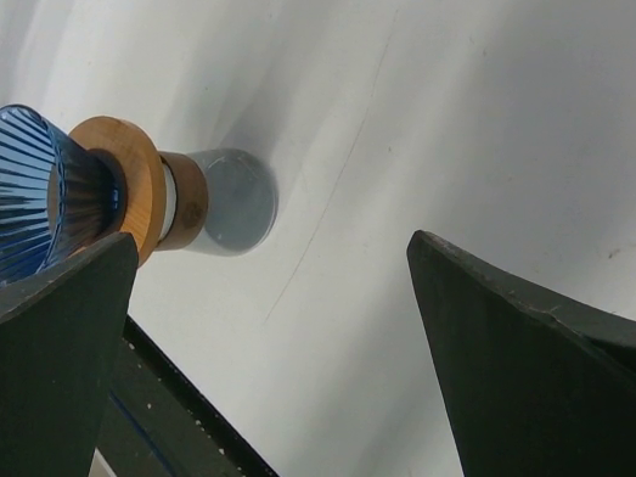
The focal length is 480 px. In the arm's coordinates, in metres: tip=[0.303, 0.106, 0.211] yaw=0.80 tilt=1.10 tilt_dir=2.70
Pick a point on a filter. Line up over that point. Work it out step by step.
Filter: at (41, 197)
Spot straight below the gripper: (434, 241)
Gap right in the picture ≈ -0.196 m
Gap up in the picture ≈ 0.027 m
Picture right, in the arm's axes = (cos(yaw), sin(yaw)) = (cos(0.80), sin(0.80)) = (0.697, 0.717)
Picture up, in the arm's axes = (-sin(yaw), cos(yaw)) = (-0.717, 0.697)
Move = gap right * picture right + gap up * picture up = -0.196 * (0.697, 0.717) + 0.027 * (-0.717, 0.697) = (-0.156, -0.122) m
Goal = tip + move = (0.303, 0.106) + (-0.156, -0.122) = (0.147, -0.016) m
Length of the move = sqrt((-0.156)^2 + (-0.122)^2) = 0.198 m
Lined up before the move (within 0.02 m)? 0.198 >= 0.02, so no
